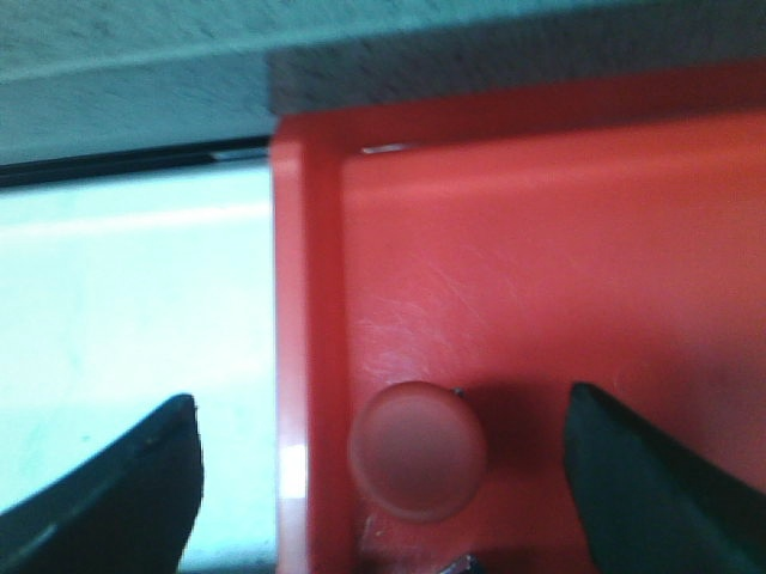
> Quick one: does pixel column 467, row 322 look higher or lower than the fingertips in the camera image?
higher
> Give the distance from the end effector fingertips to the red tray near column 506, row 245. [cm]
14.3 centimetres
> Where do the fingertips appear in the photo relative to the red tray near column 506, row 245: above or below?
below
